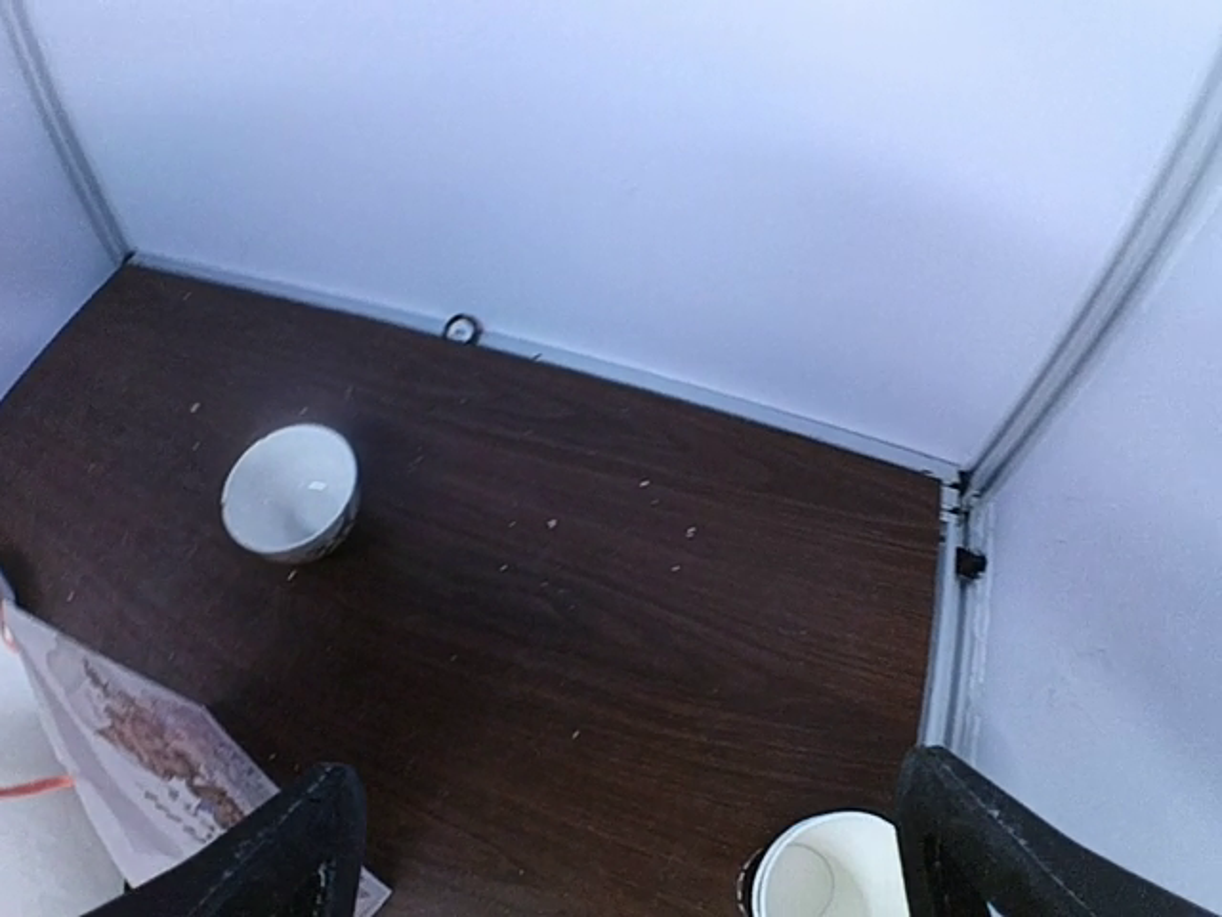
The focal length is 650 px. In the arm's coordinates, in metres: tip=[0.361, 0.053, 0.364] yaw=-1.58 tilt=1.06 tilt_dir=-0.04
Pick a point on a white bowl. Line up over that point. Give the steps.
White bowl: at (846, 887)
Spot straight below the gripper: (607, 858)
Gap right in the picture ≈ 0.120 m
Gap up in the picture ≈ -0.029 m
Picture right, in the arm's axes = (cos(yaw), sin(yaw)) = (cos(-1.58), sin(-1.58)) = (-0.009, -1.000)
Picture up, in the arm's axes = (-sin(yaw), cos(yaw)) = (1.000, -0.009)
Move = gap right × picture right + gap up × picture up = 0.120 × (-0.009, -1.000) + (-0.029) × (1.000, -0.009) = (-0.030, -0.120) m
New position = tip + move = (0.361, 0.053) + (-0.030, -0.120) = (0.331, -0.067) m
Length of the move = √((-0.030)² + (-0.120)²) = 0.124 m
Lined up already (within 0.02 m)? 0.124 ≥ 0.02, so no
